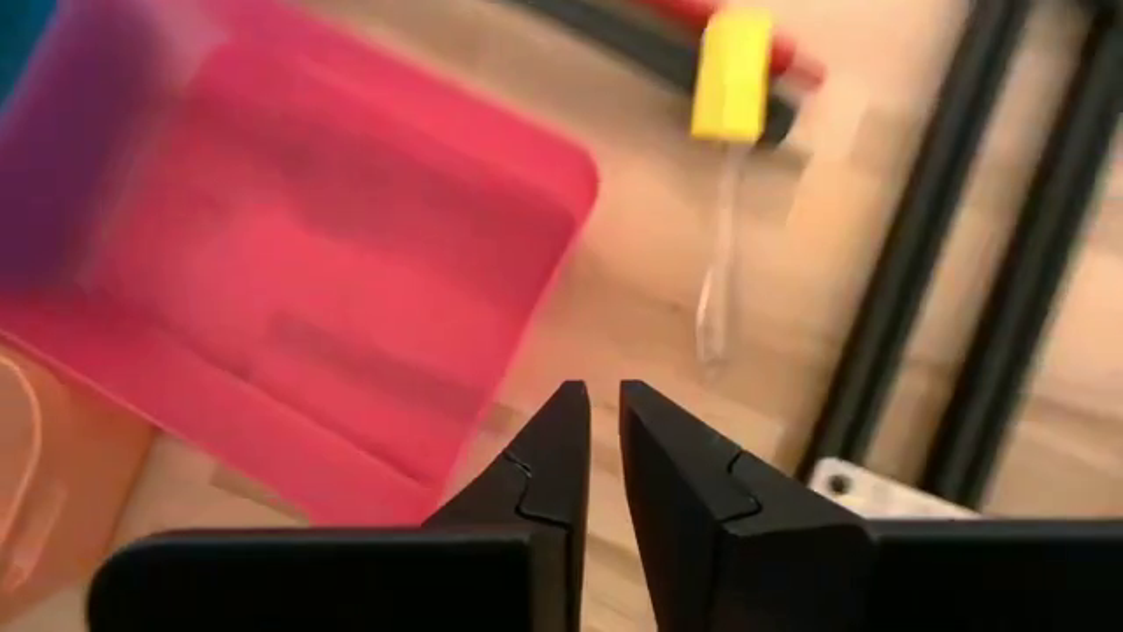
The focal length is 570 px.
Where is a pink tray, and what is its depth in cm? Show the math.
Location: (300, 264)
Edges: (158, 424), (359, 40)
Apparent size = √((359 - 158)² + (424 - 40)²) = 433 px
Real size ≈ 23.0 cm
Depth = focal length × real size / apparent size = 570 × 23.0 / 433 = 30.3 cm
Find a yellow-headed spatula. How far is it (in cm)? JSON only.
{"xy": [732, 55], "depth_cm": 26.7}
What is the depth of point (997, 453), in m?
0.251
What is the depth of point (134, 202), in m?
0.312
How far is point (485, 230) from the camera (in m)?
0.294
